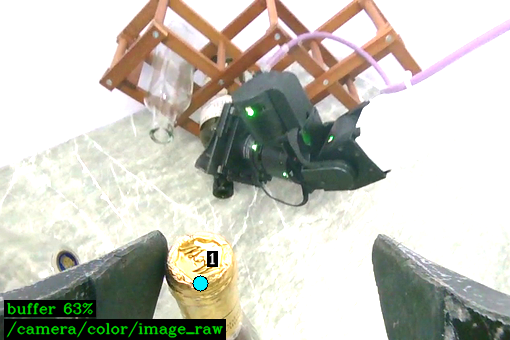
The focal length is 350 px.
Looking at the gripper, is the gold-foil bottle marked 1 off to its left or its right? Pretty sure it's left.
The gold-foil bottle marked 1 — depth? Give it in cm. I'd estimate 13.3 centimeters.
